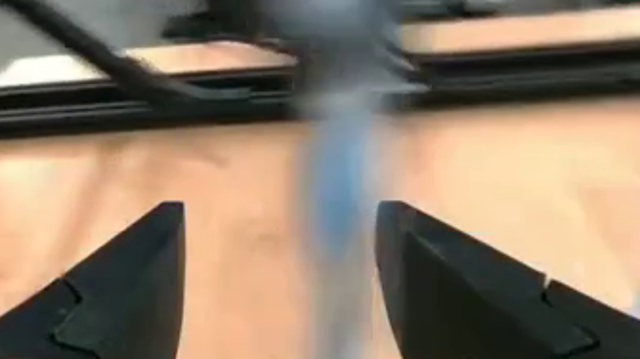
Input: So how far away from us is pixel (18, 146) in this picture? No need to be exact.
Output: 52 centimetres
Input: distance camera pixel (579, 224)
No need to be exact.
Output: 42 centimetres
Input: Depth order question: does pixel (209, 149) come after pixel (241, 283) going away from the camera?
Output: yes
